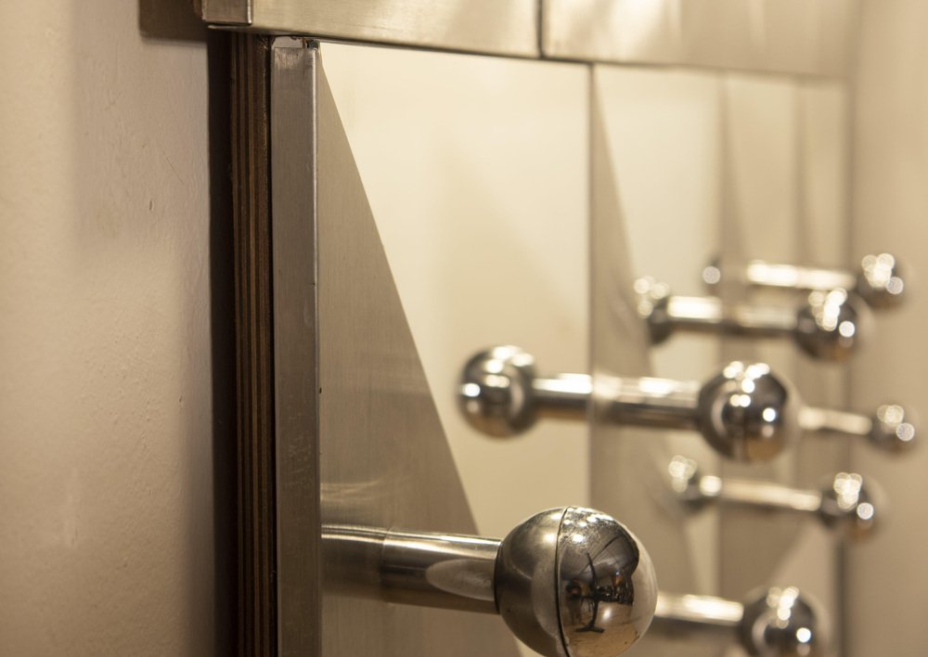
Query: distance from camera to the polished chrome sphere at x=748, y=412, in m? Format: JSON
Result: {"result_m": 0.826}
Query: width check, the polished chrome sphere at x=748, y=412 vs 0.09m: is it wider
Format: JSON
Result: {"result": false}
